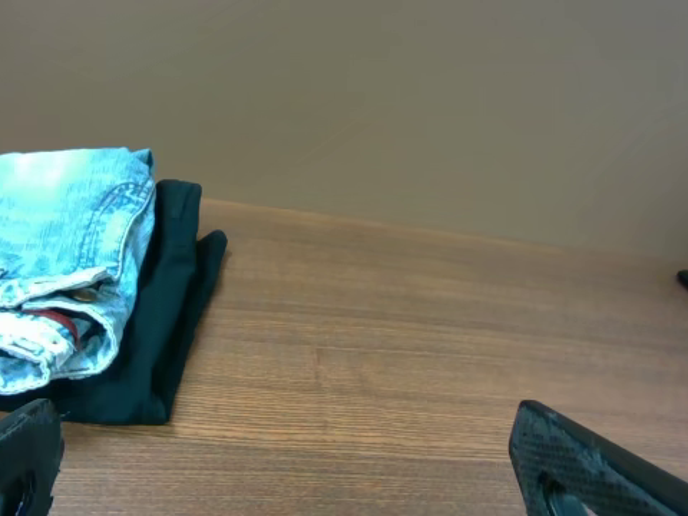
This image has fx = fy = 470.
> The dark garment at pixel (125,396): how far in front of the fingers, along the direction the hand points? Tell me briefly.
14.6 cm or so.
> Should the jaws be shifted right to match up with the dark garment at pixel (125,396)? Return a boolean.
false
